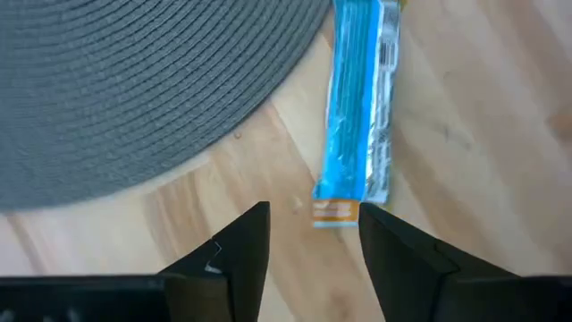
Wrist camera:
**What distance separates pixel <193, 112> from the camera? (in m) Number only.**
0.154

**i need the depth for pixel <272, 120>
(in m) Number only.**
0.158

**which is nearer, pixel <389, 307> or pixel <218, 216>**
pixel <389, 307>

